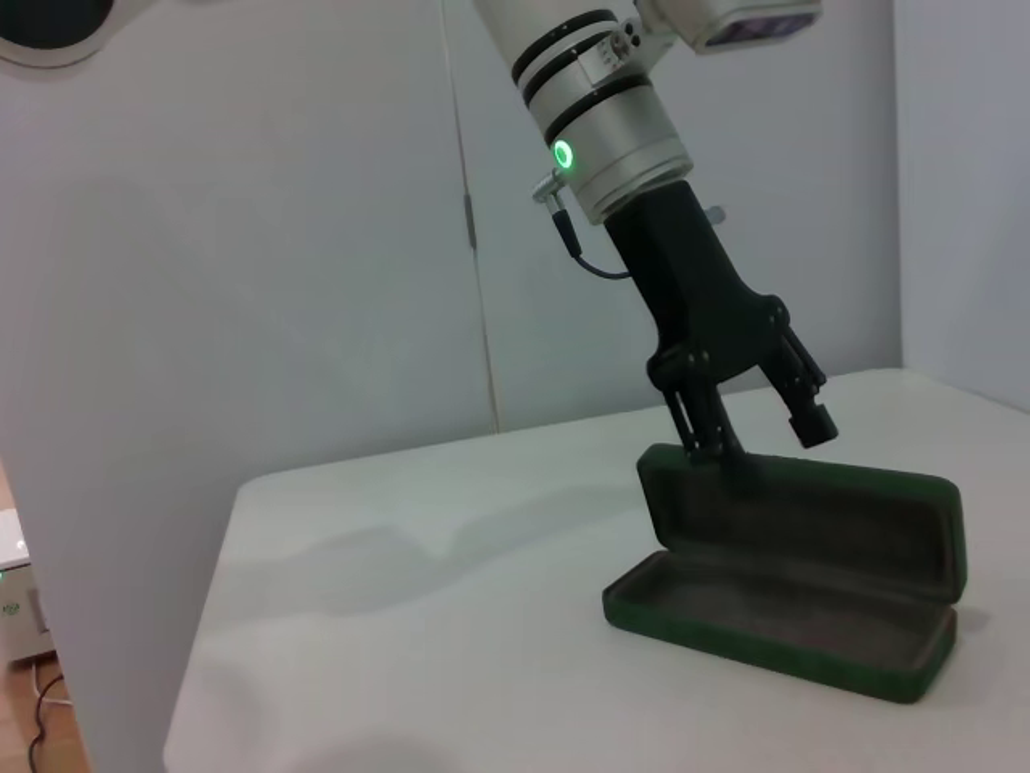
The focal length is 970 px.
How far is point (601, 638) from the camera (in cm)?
51.3
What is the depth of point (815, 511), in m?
0.498
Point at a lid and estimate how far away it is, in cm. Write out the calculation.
Pixel: (813, 522)
Edges: (648, 497), (965, 543)
Span in pixels = sqrt((965 - 648)**2 + (543 - 497)**2) = 320 px
Actual span ~ 16.5 cm
Distance from the camera = focal length * actual span / span in pixels = 970 * 16.5 / 320 = 50.0 cm
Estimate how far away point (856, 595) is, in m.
0.501
